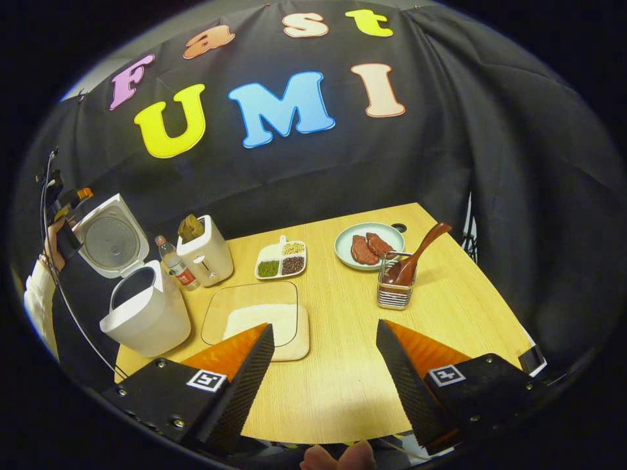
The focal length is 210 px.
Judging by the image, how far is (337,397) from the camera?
0.885 feet

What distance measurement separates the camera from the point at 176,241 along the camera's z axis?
816 mm

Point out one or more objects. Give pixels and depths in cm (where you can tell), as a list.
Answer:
- wooden spoon (418, 251): 38.6 cm
- divided dish (281, 260): 62.5 cm
- toaster (204, 256): 52.7 cm
- rice cooker (144, 313)
- plate (346, 238): 64.4 cm
- chopstick holder (394, 291): 38.2 cm

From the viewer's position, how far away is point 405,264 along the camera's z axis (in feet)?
1.28

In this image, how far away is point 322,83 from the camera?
1.876 feet

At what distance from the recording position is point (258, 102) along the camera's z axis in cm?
58.6

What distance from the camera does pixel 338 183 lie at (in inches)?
32.12

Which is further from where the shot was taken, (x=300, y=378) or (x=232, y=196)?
(x=232, y=196)

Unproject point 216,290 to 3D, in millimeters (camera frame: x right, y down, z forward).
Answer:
(-301, 191, 579)

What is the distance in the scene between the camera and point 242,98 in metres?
0.56

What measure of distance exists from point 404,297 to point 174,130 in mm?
936

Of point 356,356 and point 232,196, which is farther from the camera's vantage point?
point 232,196

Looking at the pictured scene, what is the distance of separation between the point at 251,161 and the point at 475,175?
0.89 metres

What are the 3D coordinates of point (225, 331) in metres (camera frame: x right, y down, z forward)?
(-0.208, 0.255, 0.411)

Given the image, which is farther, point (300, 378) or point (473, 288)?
point (473, 288)

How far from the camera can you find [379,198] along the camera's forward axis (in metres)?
0.87

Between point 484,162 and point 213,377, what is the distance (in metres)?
0.96

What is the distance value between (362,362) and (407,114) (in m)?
0.93
